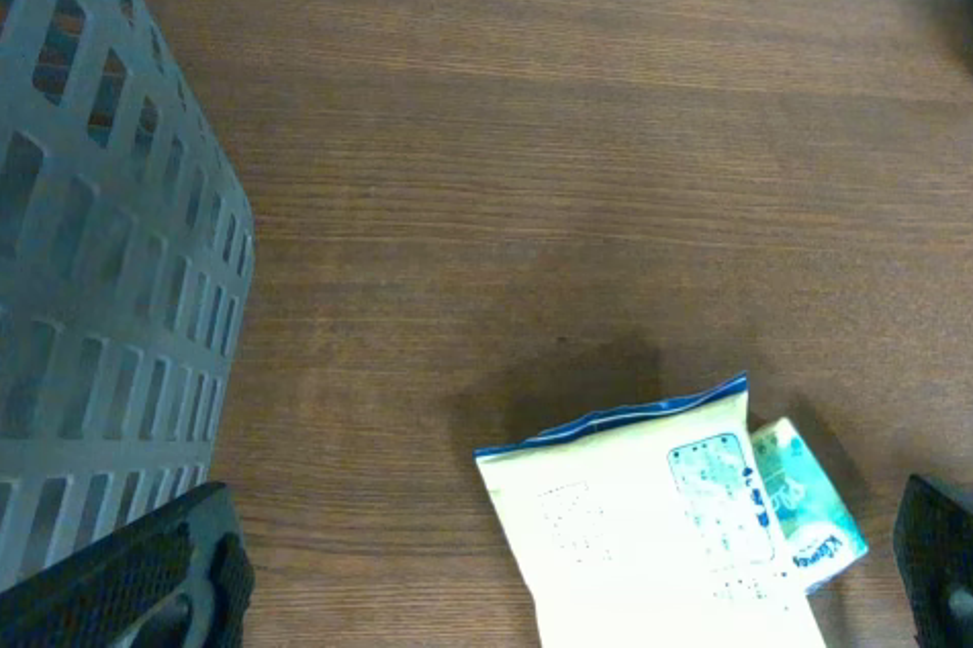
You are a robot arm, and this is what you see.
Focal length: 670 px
1. What lateral and vertical jog brings the TCP onto the line toward the grey slotted basket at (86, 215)? No need to be exact. Tell me briefly.
Shift 138 mm left and 7 mm up.
2. How far must you still advance to be level with the grey slotted basket? No need to be exact. Tell me briefly.
105 mm more.
